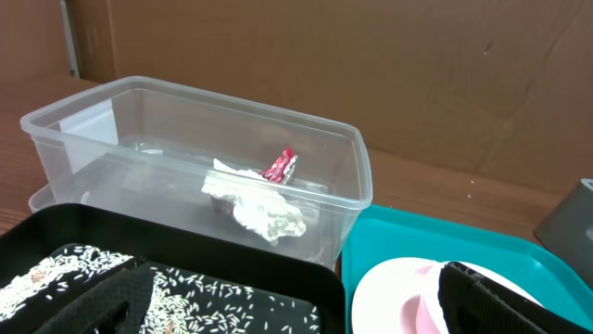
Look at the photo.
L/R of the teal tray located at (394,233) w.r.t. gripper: Right
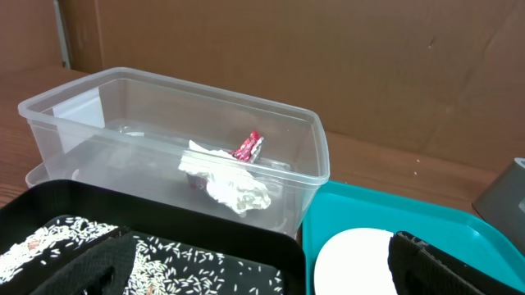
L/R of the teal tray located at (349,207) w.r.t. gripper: Right
